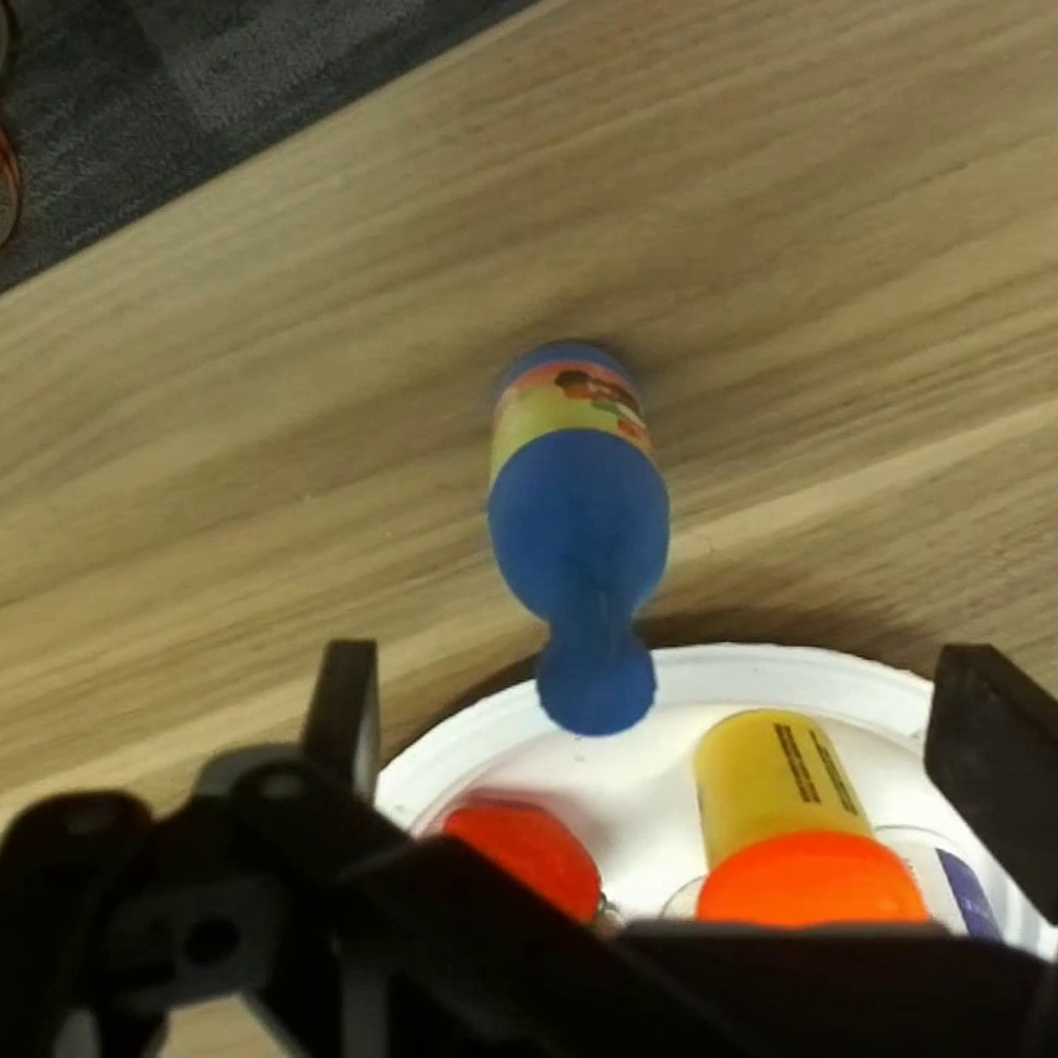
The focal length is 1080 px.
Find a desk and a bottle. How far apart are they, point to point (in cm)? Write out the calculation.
Desk: pixel (100, 575), depth ≈ 27.6 cm
Bottle: pixel (582, 516), depth ≈ 17.7 cm
Gap in the image plane ≈ 11.3 cm
Depth gap = 27.6 - 17.7 = 9.9 cm
Straight-line distance = √(gap in the image plane² + depth gap²) = √(11.3² + 9.9²) = 15.0 cm
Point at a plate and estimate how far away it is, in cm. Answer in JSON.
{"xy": [788, 670], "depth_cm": 25.6}
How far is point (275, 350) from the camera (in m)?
0.245
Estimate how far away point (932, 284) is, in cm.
23.2
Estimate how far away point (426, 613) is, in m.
0.278
